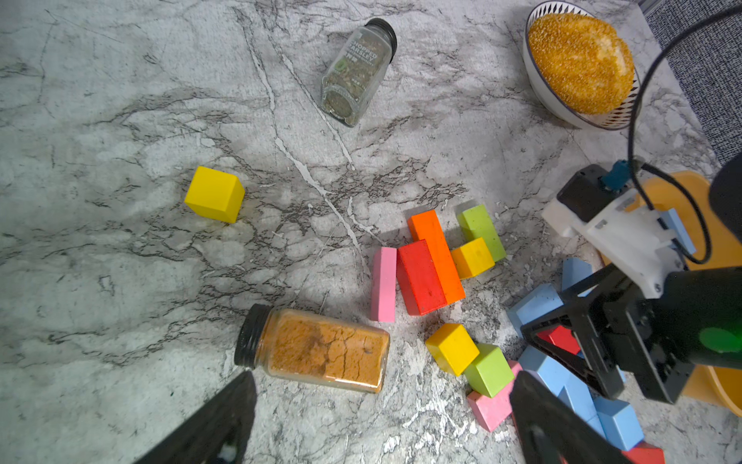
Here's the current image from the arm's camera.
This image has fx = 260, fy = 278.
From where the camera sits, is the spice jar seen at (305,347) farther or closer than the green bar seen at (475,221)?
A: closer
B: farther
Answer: A
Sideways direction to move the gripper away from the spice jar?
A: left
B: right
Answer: B
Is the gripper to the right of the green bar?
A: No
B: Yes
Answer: A
